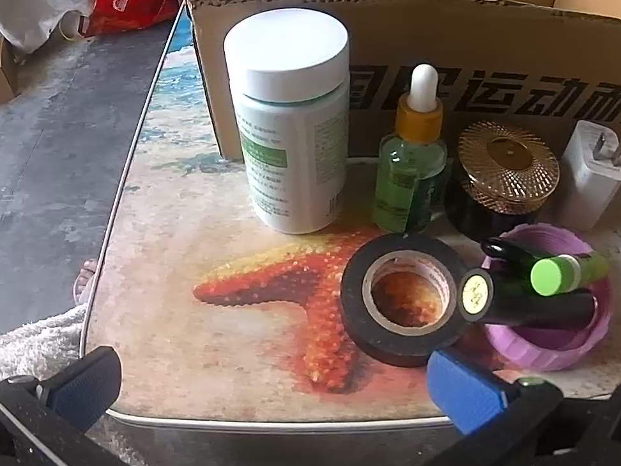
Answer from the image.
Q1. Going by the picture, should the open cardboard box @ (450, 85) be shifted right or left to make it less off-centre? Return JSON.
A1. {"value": "left"}

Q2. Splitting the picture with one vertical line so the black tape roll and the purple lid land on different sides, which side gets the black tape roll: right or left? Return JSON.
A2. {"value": "left"}

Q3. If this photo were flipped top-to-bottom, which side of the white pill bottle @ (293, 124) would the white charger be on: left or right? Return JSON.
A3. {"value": "right"}

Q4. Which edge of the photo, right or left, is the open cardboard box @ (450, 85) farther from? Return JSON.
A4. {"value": "left"}

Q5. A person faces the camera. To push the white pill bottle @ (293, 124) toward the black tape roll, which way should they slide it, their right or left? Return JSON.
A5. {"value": "left"}

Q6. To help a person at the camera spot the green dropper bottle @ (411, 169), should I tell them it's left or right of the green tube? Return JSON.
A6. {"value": "left"}

